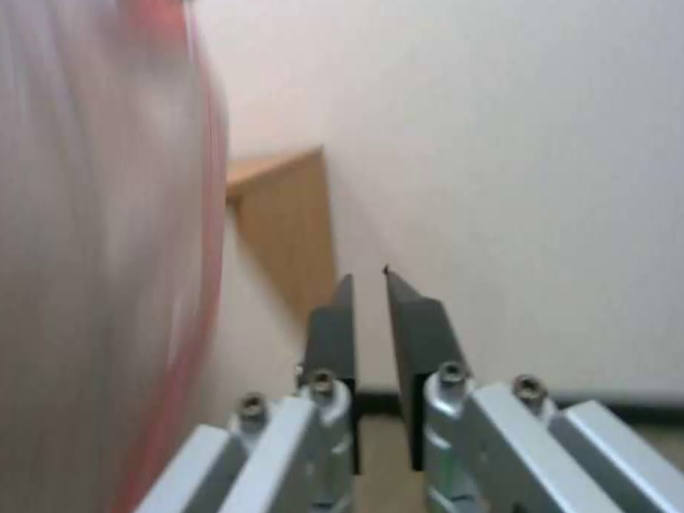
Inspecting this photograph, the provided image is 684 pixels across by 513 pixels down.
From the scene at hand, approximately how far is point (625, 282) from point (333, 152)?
1.773ft

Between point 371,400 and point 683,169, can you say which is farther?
point 371,400

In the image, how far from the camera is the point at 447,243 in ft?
2.229

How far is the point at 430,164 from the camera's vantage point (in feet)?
2.158

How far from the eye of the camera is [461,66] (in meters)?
0.613

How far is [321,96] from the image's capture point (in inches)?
26.83

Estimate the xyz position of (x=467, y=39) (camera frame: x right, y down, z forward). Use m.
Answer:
(0.207, -0.269, 0.603)

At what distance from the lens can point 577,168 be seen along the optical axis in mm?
601

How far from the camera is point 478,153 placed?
0.635 meters

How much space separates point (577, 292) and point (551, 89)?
0.269 metres

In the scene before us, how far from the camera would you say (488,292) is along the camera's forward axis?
0.679 metres

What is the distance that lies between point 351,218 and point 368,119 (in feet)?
0.471

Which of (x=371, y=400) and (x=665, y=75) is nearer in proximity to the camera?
(x=665, y=75)

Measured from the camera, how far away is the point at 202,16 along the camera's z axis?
707 millimetres

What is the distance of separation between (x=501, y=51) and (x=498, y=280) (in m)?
0.295

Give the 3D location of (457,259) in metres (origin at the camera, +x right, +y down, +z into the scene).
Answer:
(0.215, 0.005, 0.681)

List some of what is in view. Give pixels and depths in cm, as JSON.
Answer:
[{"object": "table", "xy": [284, 217], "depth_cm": 52.4}, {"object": "wall", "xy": [508, 179], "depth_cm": 63.0}]
